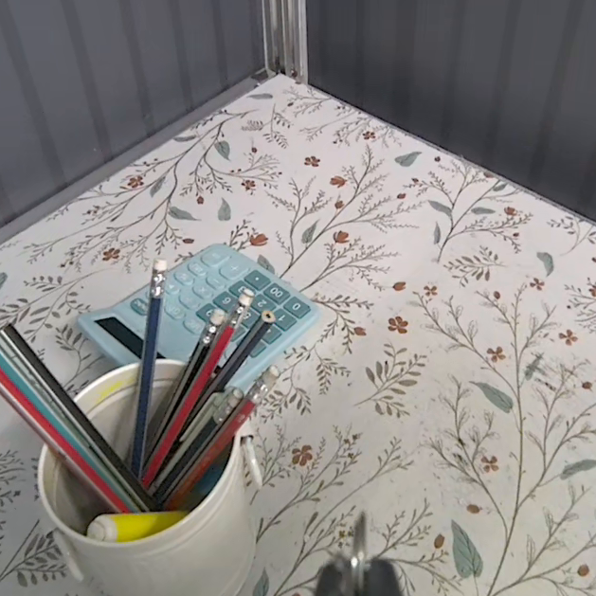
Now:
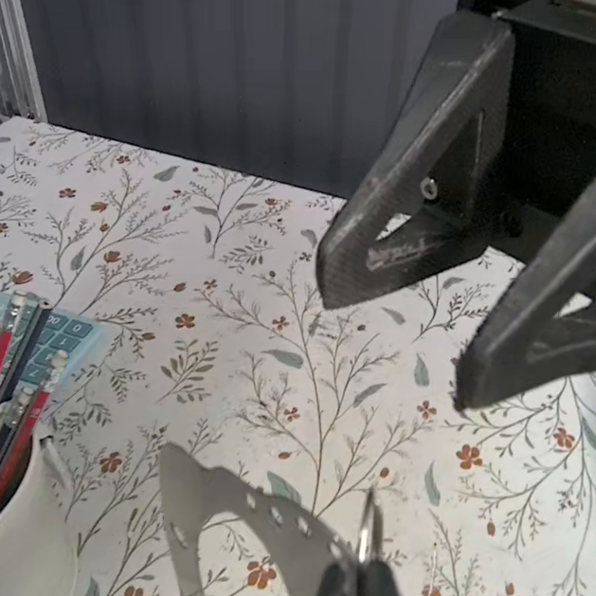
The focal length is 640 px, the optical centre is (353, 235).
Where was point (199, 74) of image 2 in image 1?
[461, 59]
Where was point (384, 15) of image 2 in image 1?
out of view
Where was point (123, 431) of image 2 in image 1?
[319, 426]
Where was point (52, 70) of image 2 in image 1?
[320, 32]
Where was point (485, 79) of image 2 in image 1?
moved
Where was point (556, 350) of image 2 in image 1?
moved
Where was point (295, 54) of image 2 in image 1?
[571, 54]
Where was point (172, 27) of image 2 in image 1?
[443, 7]
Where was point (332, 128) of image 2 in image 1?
out of view
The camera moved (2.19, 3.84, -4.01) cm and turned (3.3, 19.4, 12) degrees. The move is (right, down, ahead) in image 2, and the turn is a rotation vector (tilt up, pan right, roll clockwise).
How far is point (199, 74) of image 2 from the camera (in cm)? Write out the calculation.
Same point in image 1: (461, 59)
Lens distortion: small, but non-square pixels can throw off triangulation
Depth by eye ≈ 71.0 cm
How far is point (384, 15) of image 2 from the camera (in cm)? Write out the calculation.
Same point in image 1: out of view, so can't triangulate
Depth by eye ≈ 61.7 cm
